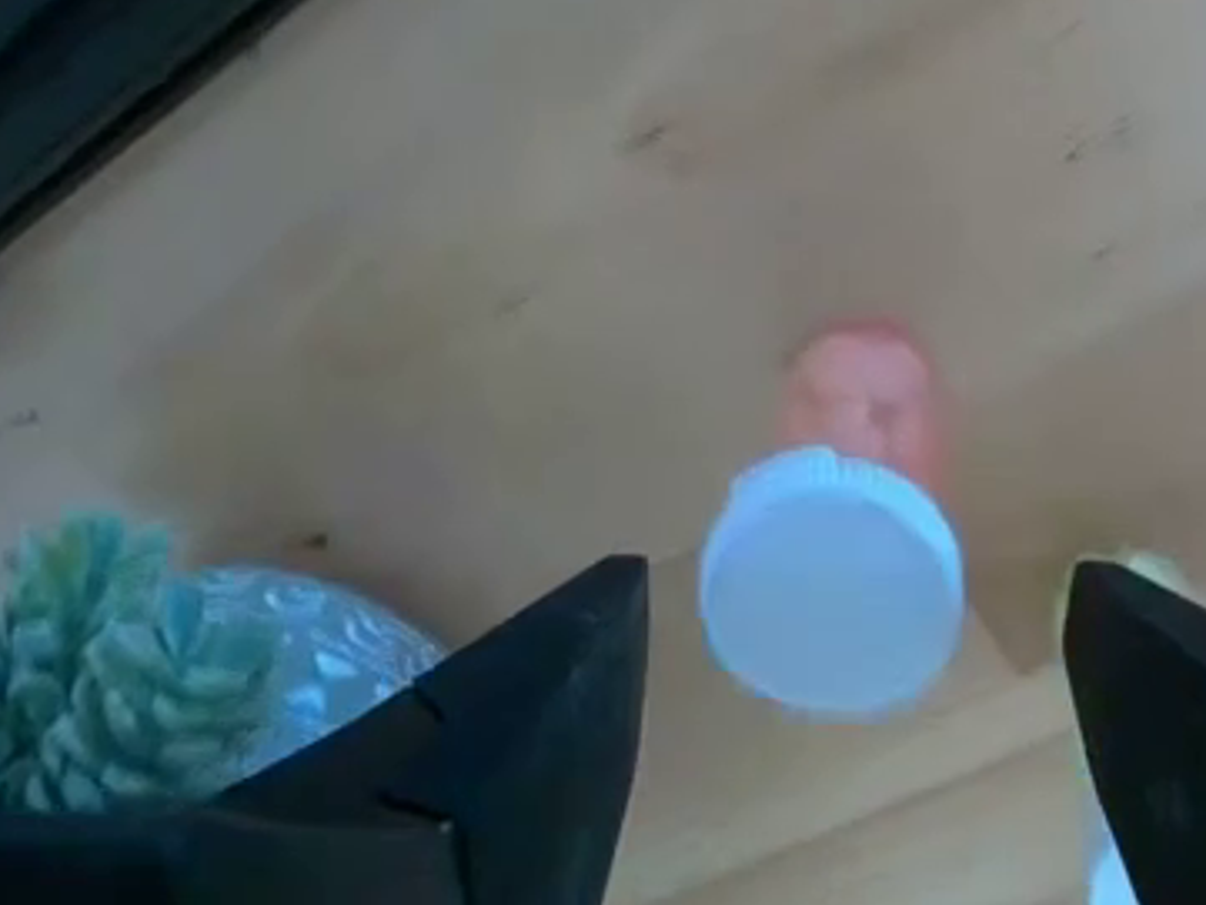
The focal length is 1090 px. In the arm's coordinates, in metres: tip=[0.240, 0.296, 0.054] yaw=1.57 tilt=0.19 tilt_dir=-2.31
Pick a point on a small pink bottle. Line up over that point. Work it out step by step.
Small pink bottle: at (833, 559)
Spot straight below the gripper: (864, 615)
Error right in the picture ≈ -0.003 m
Error up in the picture ≈ 0.007 m
Picture right, in the arm's axes = (cos(yaw), sin(yaw)) = (cos(1.57), sin(1.57)) = (0.001, 1.000)
Picture up, in the arm's axes = (-sin(yaw), cos(yaw)) = (-1.000, 0.001)
Move = error right × picture right + error up × picture up = -0.003 × (0.001, 1.000) + 0.007 × (-1.000, 0.001) = (-0.007, -0.003) m
Goal = tip + move = (0.240, 0.296) + (-0.007, -0.003) = (0.233, 0.293) m
Distance to move = √((-0.007)² + (-0.003)²) = 0.008 m
Lined up to begin with (within 0.02 m)? 0.008 < 0.02, so yes
